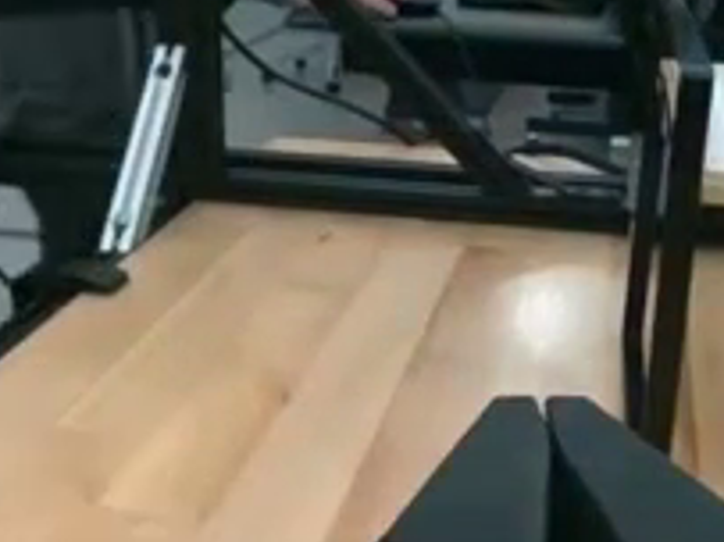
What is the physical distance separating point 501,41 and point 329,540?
0.829 metres

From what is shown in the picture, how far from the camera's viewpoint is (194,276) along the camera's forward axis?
688 mm

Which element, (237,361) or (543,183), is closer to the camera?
(237,361)

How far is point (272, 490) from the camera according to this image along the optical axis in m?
0.457

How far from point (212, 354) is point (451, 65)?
0.678 m

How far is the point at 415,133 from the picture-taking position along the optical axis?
3.013ft

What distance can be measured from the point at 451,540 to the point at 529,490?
1.0 centimetres

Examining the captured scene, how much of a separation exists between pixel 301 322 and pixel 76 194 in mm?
292

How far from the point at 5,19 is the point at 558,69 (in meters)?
0.550

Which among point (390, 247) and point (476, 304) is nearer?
point (476, 304)

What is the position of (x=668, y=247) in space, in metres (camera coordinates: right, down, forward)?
(0.106, -0.008, 0.392)

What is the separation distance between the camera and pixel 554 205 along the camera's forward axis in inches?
30.48

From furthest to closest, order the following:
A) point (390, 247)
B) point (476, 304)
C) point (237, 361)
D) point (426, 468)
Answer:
point (390, 247), point (476, 304), point (237, 361), point (426, 468)

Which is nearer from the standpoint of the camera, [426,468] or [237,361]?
[426,468]

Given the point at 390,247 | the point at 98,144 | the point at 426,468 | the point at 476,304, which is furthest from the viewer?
the point at 98,144

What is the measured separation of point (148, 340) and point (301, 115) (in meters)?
0.409

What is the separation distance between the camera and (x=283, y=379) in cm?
55.2

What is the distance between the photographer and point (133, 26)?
0.889 metres

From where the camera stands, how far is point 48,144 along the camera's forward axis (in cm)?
88.4

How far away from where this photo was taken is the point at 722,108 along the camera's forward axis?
45.2 cm

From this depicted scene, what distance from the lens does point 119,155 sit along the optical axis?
2.787 ft

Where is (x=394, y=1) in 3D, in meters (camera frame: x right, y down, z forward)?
(0.036, -0.284, 1.208)

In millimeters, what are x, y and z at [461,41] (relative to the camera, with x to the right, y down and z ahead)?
(104, -235, 1171)
